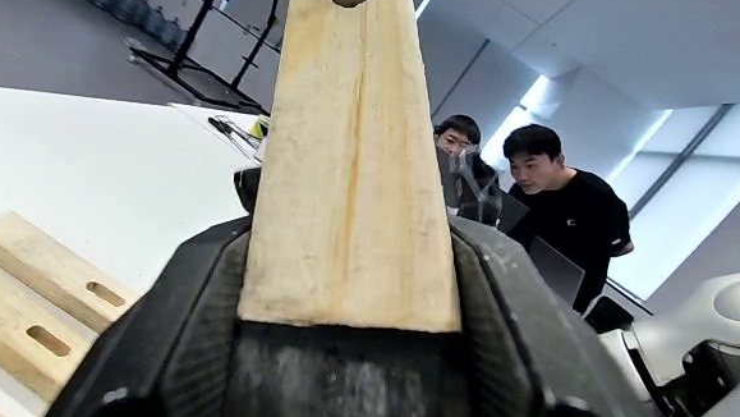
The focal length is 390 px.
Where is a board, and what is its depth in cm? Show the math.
Pixel: (42, 262)
Edges: (36, 290), (66, 247)
Size in pixels = √((66 − 36)² + (290 − 247)²) = 52 px
True size ≈ 4.2 cm
Depth = focal length × true size / size in pixels = 390 × 4.2 / 52 = 31.5 cm
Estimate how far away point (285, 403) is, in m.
0.065
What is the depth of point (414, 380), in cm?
6.7
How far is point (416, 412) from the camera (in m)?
0.065
